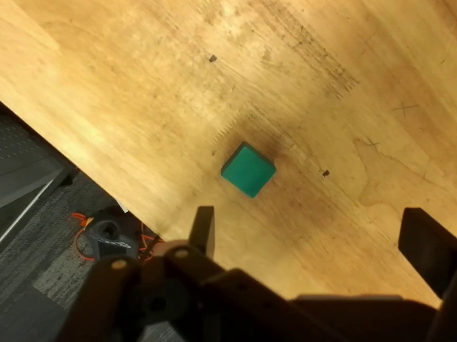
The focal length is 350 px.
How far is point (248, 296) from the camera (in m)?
0.09
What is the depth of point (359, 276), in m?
0.34
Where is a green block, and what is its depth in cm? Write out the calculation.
Location: (249, 171)
Edges: (231, 156), (265, 184)
Size in the image = sqrt((265 - 231)^2 + (184 - 156)^2) = 44 px
Real size: about 3.6 cm
Distance from the camera = focal length * real size / size in the image = 350 * 3.6 / 44 = 28.6 cm
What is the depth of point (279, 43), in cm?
28.3
